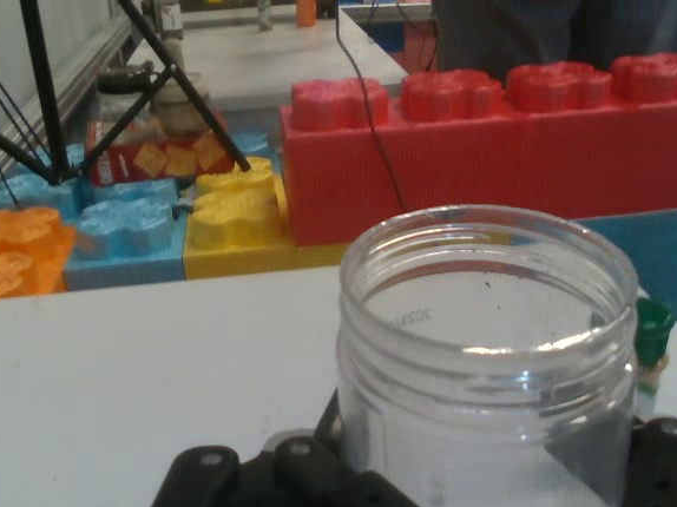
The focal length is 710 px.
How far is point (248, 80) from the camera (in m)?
1.39
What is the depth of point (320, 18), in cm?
204.9
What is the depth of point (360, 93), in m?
0.88
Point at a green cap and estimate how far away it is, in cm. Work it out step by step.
Pixel: (656, 323)
Edges: (652, 366), (656, 301)
Apparent size = sqrt((656 - 652)**2 + (366 - 301)**2) = 65 px
True size ~ 3.6 cm
Depth = focal length * true size / apparent size = 710 * 3.6 / 65 = 39.3 cm
